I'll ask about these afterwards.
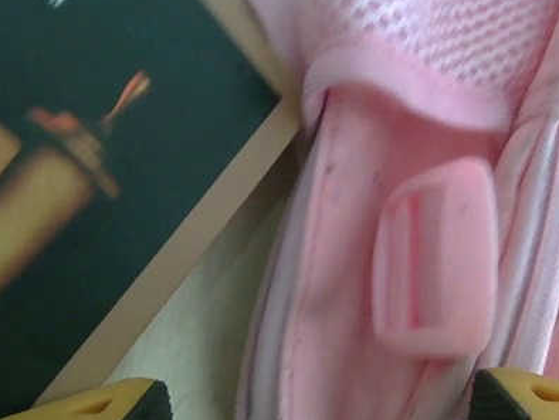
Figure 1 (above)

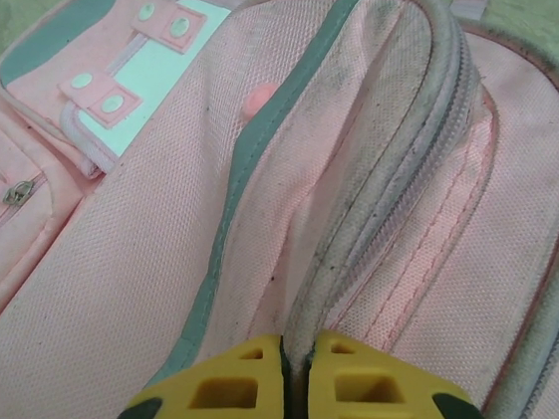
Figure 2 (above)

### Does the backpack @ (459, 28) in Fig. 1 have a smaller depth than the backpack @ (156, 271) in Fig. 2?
yes

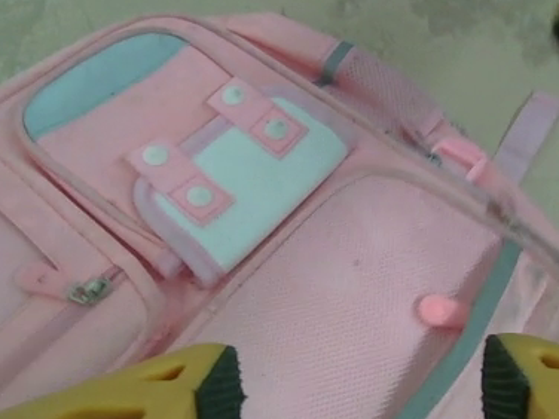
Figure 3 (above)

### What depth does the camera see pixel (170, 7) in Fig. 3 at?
0.490 metres

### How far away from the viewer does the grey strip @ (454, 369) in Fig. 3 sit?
0.241 metres

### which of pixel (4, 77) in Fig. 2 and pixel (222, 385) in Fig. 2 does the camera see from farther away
pixel (4, 77) in Fig. 2

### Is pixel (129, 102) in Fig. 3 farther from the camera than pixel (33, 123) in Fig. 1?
yes

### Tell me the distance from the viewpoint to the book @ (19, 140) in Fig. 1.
0.083 metres

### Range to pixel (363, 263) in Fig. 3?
0.270 metres

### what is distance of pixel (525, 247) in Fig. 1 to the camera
0.094 metres

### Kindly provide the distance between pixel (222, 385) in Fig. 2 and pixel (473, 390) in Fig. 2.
0.058 metres

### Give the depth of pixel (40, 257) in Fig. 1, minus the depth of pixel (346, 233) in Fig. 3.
-0.194 metres

